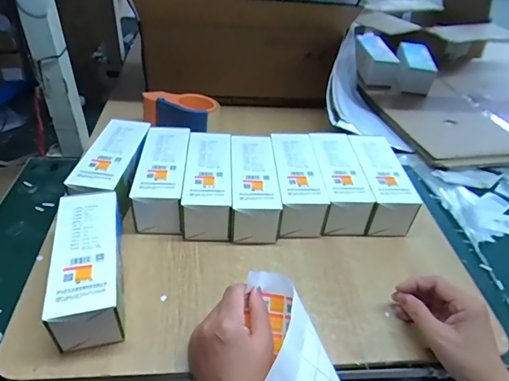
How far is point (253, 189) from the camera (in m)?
0.553
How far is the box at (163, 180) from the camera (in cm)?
58.8
